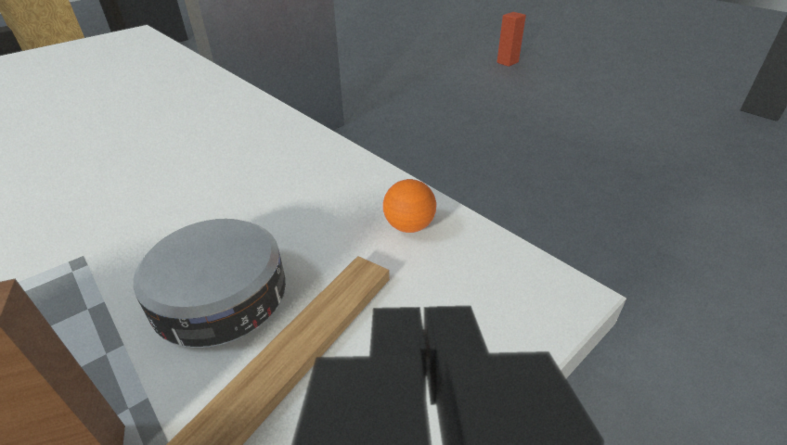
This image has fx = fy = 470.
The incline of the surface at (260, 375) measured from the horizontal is 0 degrees.
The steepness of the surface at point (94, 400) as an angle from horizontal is 90 degrees.
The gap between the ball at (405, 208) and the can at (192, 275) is 8 centimetres.
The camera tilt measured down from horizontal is 39 degrees.
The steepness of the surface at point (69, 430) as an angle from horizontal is 90 degrees.
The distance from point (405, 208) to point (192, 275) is 14 centimetres.
